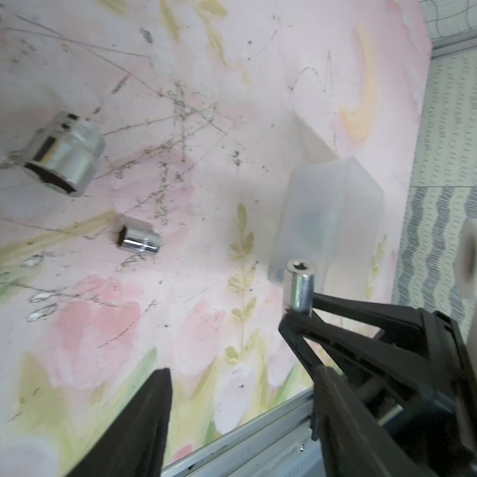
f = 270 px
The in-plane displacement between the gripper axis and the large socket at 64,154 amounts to 88 mm left and 60 mm up.
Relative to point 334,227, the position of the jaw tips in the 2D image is lower.
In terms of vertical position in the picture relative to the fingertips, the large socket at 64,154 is further up.
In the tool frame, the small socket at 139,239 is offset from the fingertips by 69 mm left, 3 mm up and 97 mm forward.
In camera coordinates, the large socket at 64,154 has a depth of 133 mm.
